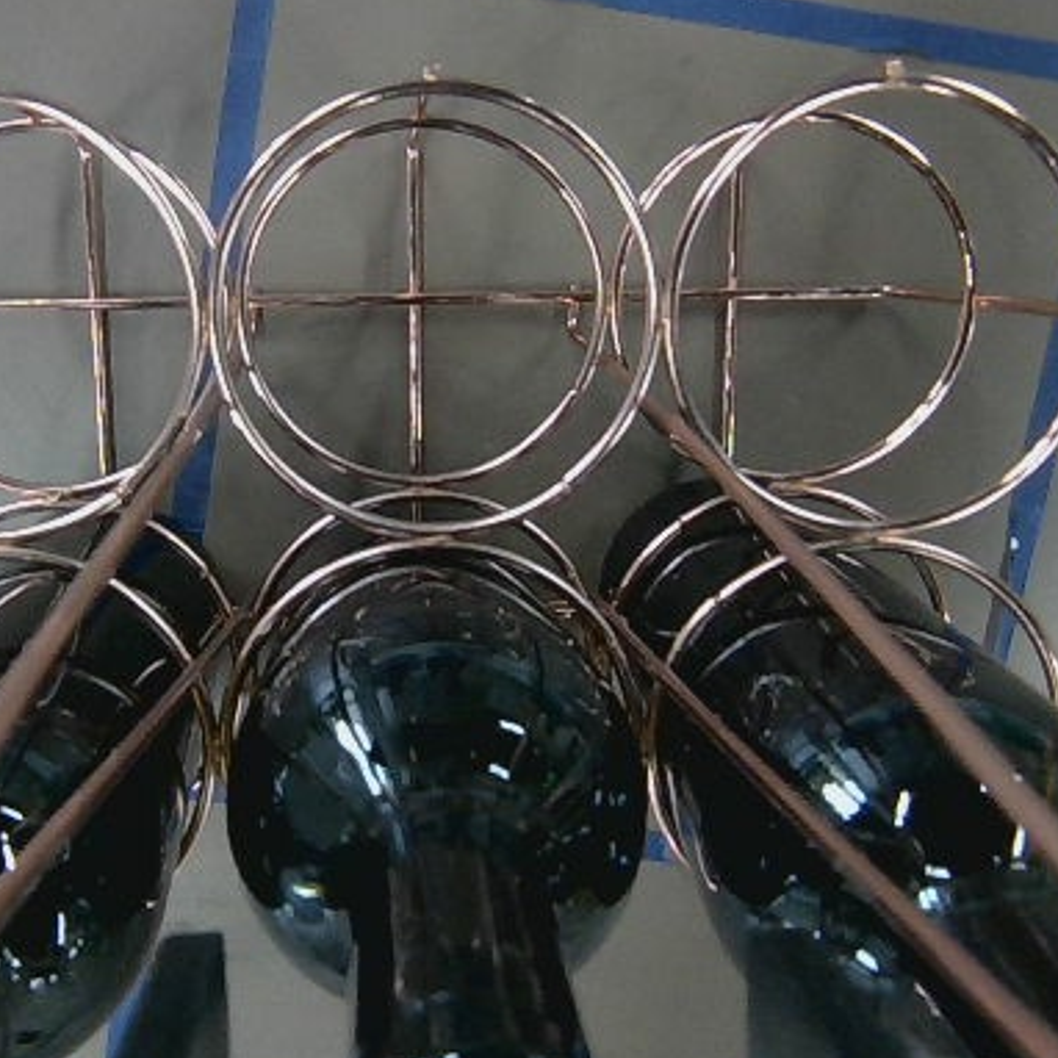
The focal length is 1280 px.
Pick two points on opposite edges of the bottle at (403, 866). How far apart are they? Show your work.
Actual size ~ 6.5 cm
Opposite edges: (239, 866), (635, 866)
Apparent size = 635 - 239 = 396 px
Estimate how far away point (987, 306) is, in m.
0.350
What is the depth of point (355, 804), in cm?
18.9
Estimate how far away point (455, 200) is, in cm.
34.4
